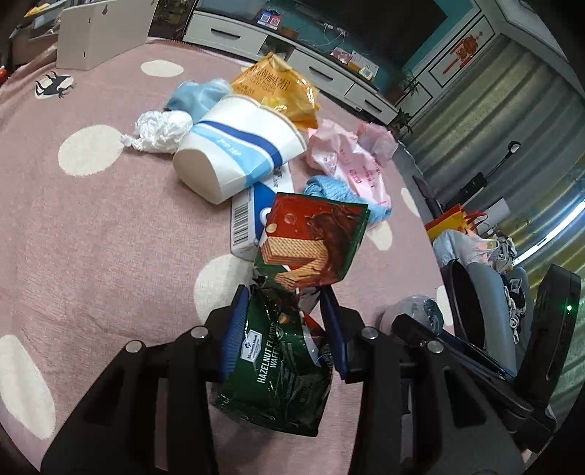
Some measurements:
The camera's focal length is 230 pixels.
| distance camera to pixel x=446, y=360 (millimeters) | 54 |
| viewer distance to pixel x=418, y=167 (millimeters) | 2232 |
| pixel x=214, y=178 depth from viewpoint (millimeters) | 136 |
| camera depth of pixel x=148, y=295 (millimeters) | 116 |
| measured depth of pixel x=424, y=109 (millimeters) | 2004 |
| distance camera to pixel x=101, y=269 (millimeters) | 106 |
